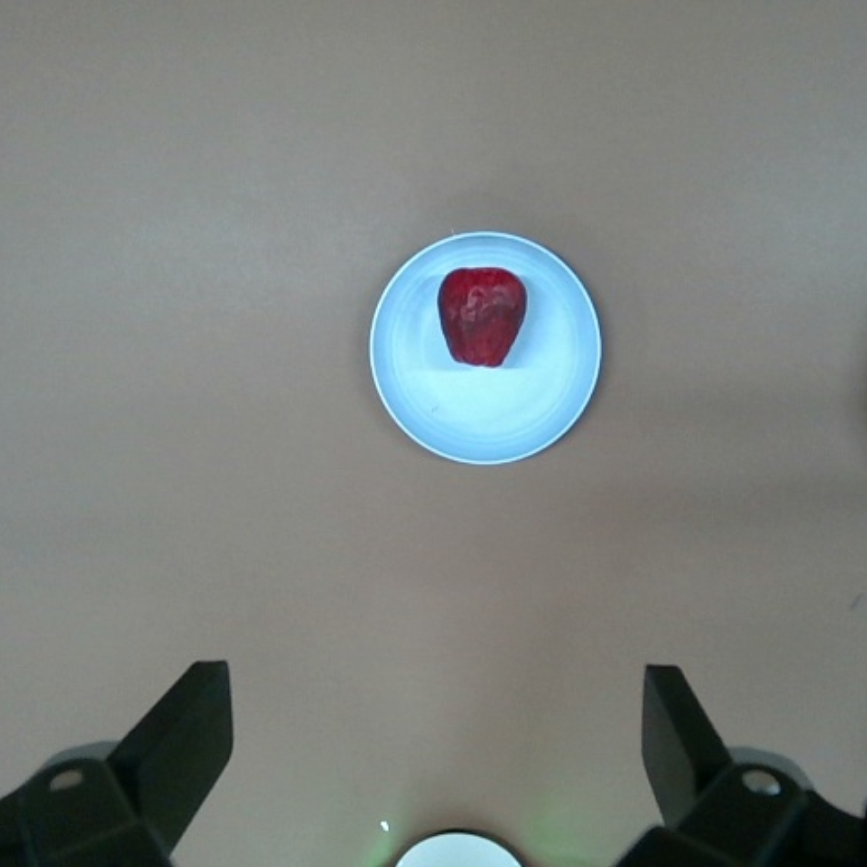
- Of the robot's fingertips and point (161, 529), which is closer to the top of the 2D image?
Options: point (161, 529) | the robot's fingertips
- point (161, 529)
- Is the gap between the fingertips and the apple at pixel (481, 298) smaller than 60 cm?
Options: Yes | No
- Yes
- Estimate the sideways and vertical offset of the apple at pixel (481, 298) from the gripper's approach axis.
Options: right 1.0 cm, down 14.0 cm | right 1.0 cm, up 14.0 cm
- right 1.0 cm, up 14.0 cm
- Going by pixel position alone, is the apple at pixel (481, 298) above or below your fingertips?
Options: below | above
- above
